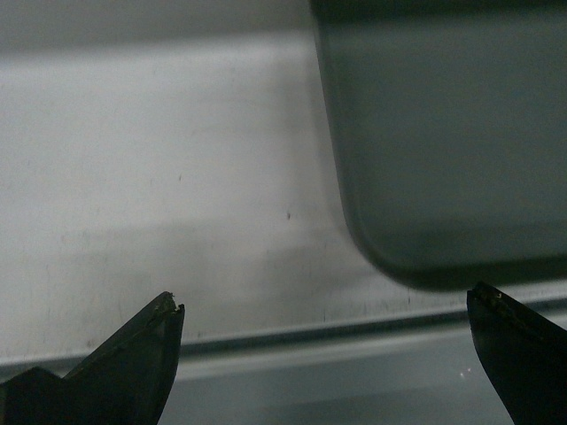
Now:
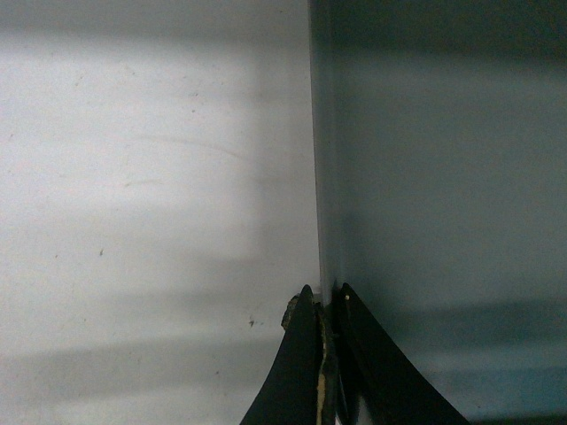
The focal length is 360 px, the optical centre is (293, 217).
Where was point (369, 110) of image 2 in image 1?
[361, 71]
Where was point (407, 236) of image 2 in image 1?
[396, 146]
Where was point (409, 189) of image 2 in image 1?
[395, 116]
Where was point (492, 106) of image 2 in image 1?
[447, 60]
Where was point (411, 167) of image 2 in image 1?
[394, 103]
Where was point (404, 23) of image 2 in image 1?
[378, 15]
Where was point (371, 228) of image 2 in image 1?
[371, 143]
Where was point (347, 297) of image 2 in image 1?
on the gripper
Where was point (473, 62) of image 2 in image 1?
[430, 34]
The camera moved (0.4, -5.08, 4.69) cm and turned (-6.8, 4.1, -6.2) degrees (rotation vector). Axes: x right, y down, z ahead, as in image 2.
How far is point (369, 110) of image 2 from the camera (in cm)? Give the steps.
Match in image 1: (361, 71)
Lens distortion: small
Corrected for the turn = (361, 71) rotated by (6.8, -4.1, 6.2) degrees = (356, 28)
Shift in y = 28 - 110 = -82 px
Pixels from centre = 28 - 217 = -189 px
Depth = (focal length * move down - pixels from centre * move ahead) / shift = (360 * (-5.08) - (-189) * 4.69) / (-82) = (-1828.8 - (-886.41)) / (-82) = -942.39 / (-82) = 11.5 cm
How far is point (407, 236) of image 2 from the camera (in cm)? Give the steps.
Match in image 1: (396, 146)
Lens distortion: small
Corrected for the turn = (396, 146) rotated by (6.8, -4.1, 6.2) degrees = (381, 113)
Shift in y = 113 - 236 = -123 px
Pixels from centre = 113 - 217 = -104 px
Depth = (focal length * move down - pixels from centre * move ahead) / shift = (360 * (-5.08) - (-104) * 4.69) / (-123) = (-1828.8 - (-487.76)) / (-123) = -1341.04 / (-123) = 10.9 cm
